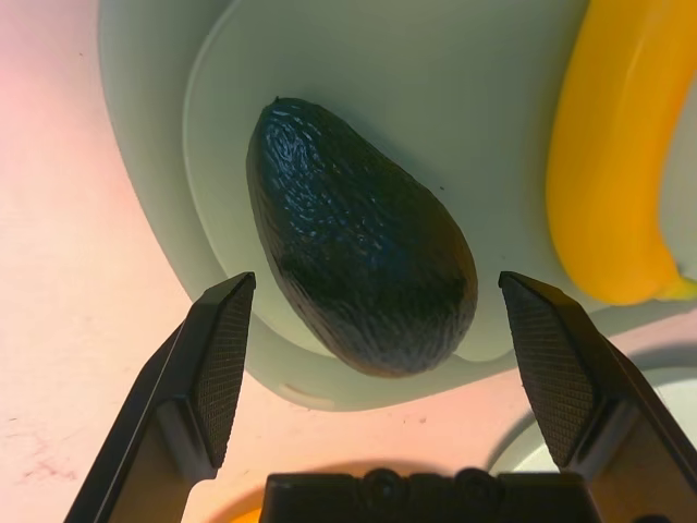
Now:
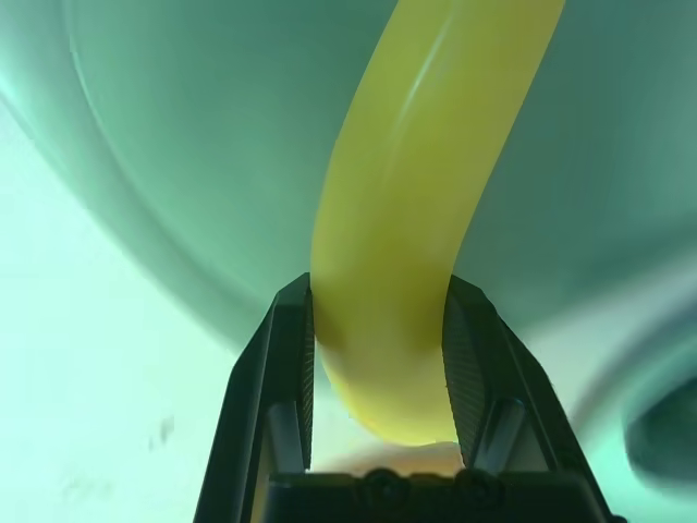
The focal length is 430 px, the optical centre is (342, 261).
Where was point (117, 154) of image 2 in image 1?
[191, 192]
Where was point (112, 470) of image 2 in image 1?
[83, 457]
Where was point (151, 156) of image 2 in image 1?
[220, 200]
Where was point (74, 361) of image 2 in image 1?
[87, 352]
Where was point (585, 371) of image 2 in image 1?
[506, 418]
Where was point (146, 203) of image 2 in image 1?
[202, 234]
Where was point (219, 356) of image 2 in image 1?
hidden
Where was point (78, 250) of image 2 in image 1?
[130, 259]
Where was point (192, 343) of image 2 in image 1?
hidden
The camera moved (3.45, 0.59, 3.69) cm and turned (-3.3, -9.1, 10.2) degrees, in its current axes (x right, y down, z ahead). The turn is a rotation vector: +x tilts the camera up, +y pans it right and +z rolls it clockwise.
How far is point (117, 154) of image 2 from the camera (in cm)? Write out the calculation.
Same point in image 1: (191, 192)
Lens distortion: small
Without the rotation = (191, 192) rotated by (3.3, 9.1, -10.2) degrees = (251, 191)
Disparity in x = 251 - 117 = 134 px
Pixels from centre = 251 - 342 = -91 px
Depth = (focal length * move right - pixels from centre * move ahead) / disparity = (430 * 3.45 - (-91) * 3.69) / 134 = (1483.5 - (-335.79)) / 134 = 1819.29 / 134 = 13.6 cm
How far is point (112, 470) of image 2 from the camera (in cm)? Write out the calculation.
Same point in image 1: (83, 457)
Lens distortion: small
Without the rotation = (83, 457) rotated by (3.3, 9.1, -10.2) degrees = (205, 448)
Disparity in x = 205 - 112 = 93 px
Pixels from centre = 205 - 342 = -137 px
Depth = (focal length * move right - pixels from centre * move ahead) / disparity = (430 * 3.45 - (-137) * 3.69) / 93 = (1483.5 - (-505.53)) / 93 = 1989.03 / 93 = 21.4 cm
